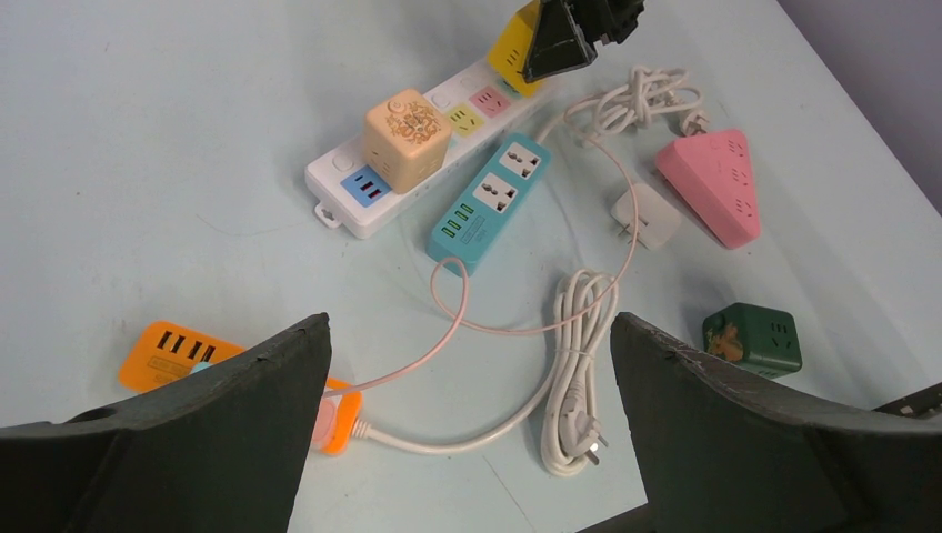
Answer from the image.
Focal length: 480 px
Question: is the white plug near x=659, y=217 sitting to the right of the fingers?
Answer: Yep

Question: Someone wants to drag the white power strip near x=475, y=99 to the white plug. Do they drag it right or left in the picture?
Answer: right

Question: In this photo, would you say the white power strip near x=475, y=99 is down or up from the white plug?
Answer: up

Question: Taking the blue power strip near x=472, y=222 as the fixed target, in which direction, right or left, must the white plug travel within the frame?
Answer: left

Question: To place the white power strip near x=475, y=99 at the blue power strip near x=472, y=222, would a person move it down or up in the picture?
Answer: down

